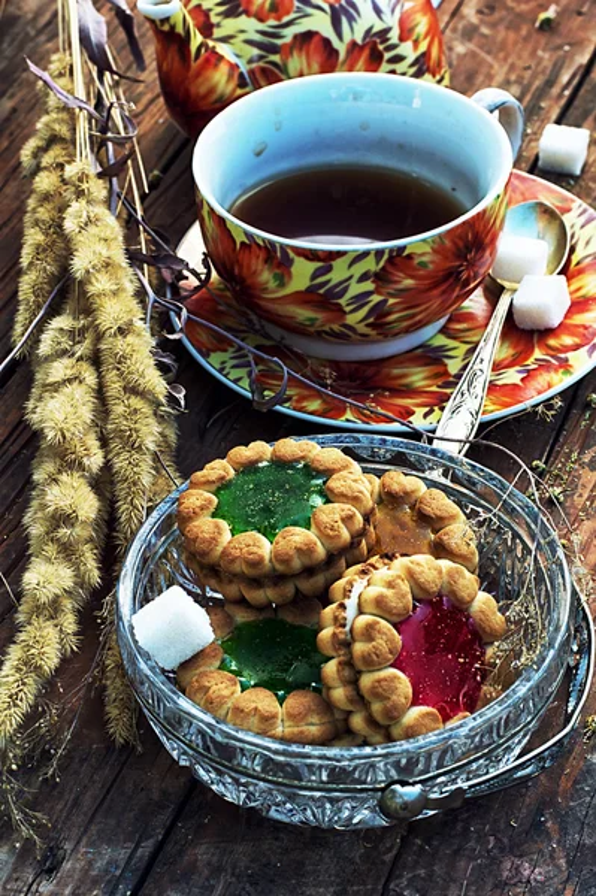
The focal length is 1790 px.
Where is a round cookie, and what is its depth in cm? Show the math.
Location: (277, 520)
Edge pixels: (184, 541), (372, 499)
Apparent size = sqrt((372 - 184)**2 + (541 - 499)**2) = 193 px
Physical size ~ 5.8 cm
Distance = focal length * physical size / apparent size = 1790 * 5.8 / 193 = 53.8 cm
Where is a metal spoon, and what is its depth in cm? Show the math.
Location: (484, 353)
Edge pixels: (445, 448), (550, 206)
Apparent size = sqrt((550 - 445)**2 + (448 - 206)**2) = 264 px
Physical size ~ 9.5 cm
Distance = focal length * physical size / apparent size = 1790 * 9.5 / 264 = 64.4 cm
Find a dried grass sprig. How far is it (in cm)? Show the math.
Location: (118, 392)
Edge pixels: (82, 163), (132, 741)
Apparent size = sqrt((132 - 82)**2 + (741 - 163)**2) = 580 px
Physical size ~ 19.7 cm
Distance = focal length * physical size / apparent size = 1790 * 19.7 / 580 = 60.8 cm
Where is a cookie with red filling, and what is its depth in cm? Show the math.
Location: (407, 645)
Edge pixels: (360, 735), (450, 560)
Apparent size = sqrt((450 - 360)**2 + (735 - 560)**2) = 197 px
Physical size ~ 5.6 cm
Distance = focal length * physical size / apparent size = 1790 * 5.6 / 197 = 50.9 cm
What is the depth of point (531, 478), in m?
0.627
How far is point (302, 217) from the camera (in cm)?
68.8
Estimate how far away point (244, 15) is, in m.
0.719
